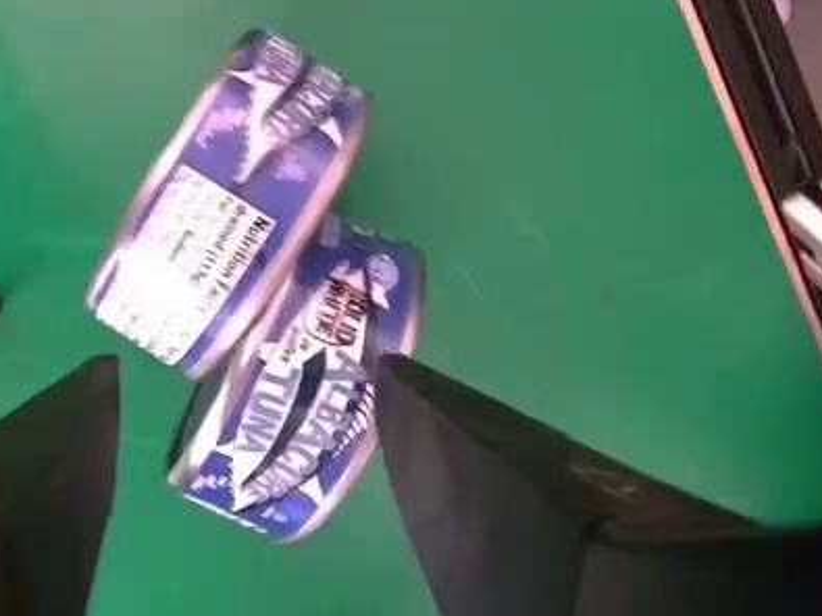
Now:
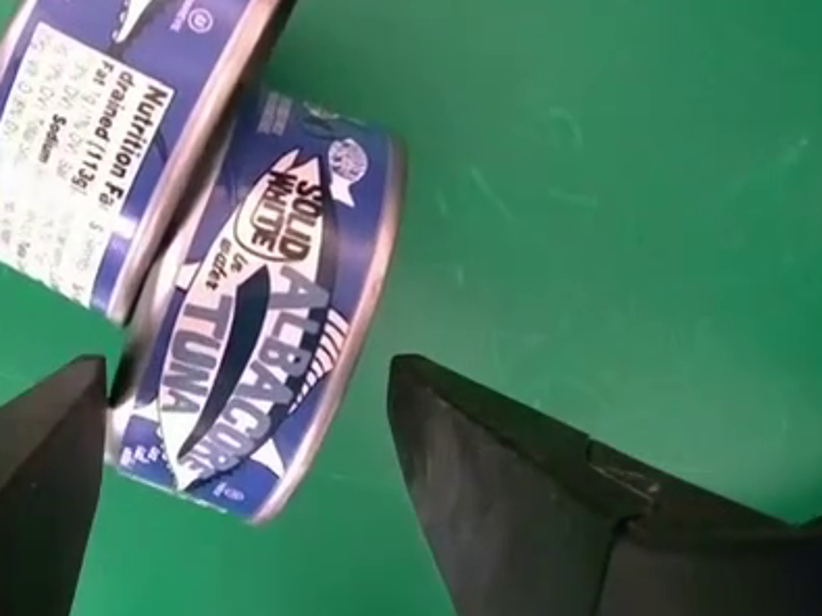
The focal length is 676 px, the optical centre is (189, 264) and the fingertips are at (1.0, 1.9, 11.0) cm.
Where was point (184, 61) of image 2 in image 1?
[283, 201]
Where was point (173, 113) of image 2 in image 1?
[273, 237]
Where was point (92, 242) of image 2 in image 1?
[197, 320]
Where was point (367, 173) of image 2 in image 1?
[398, 283]
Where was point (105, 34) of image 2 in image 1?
[228, 176]
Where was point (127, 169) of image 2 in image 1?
[234, 272]
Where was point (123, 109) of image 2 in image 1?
[237, 230]
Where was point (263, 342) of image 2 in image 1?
[318, 404]
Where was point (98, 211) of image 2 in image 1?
[206, 299]
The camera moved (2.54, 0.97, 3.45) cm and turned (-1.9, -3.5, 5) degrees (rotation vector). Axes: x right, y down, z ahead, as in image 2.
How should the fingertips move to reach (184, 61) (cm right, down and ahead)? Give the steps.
Same point in image 1: (283, 201)
Lens distortion: small
With the camera's turn undone = (283, 201) rotated by (1.9, 3.5, -5) degrees = (319, 168)
Disparity in x = 319 - 184 = 135 px
Pixels from centre = 319 - 189 = 130 px
Depth = (focal length * move right - pixels from centre * move ahead) / disparity = (676 * 2.54 - 130 * 3.45) / 135 = (1717.04 - 448.5) / 135 = 1268.54 / 135 = 9.4 cm
Right of the camera = (x - centre x) * depth / focal length = (184 - 189) * 9.4 / 676 = -0.1 cm
Down from the camera = (y - centre y) * depth / focal length = (61 - 264) * 9.4 / 676 = -2.8 cm
Offset = (right, down, depth) - fingertips = (-0.1, -2.8, 9.4) - (1.0, 1.9, 11.0) = (-1.1, -4.7, -1.6) cm
Would closing now pinch that exact spot? no
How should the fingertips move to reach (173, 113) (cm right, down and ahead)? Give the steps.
Same point in image 1: (273, 237)
Lens distortion: small
With the camera's turn undone = (273, 237) rotated by (1.9, 3.5, -5) degrees = (312, 205)
Disparity in x = 312 - 173 = 139 px
Pixels from centre = 312 - 189 = 123 px
Depth = (focal length * move right - pixels from centre * move ahead) / disparity = (676 * 2.54 - 123 * 3.45) / 139 = (1717.04 - 424.35) / 139 = 1292.69 / 139 = 9.3 cm
Right of the camera = (x - centre x) * depth / focal length = (173 - 189) * 9.3 / 676 = -0.2 cm
Down from the camera = (y - centre y) * depth / focal length = (113 - 264) * 9.3 / 676 = -2.1 cm
Offset = (right, down, depth) - fingertips = (-0.2, -2.1, 9.3) - (1.0, 1.9, 11.0) = (-1.2, -4.0, -1.7) cm
Would closing now pinch that exact spot? no
